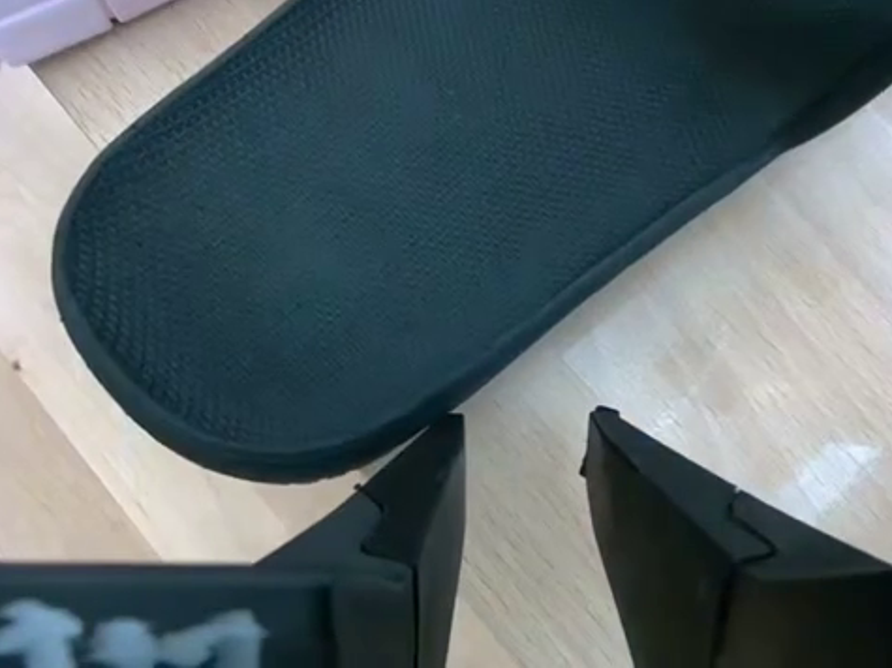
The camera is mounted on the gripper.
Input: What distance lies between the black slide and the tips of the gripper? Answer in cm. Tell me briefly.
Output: I estimate 5.0cm.
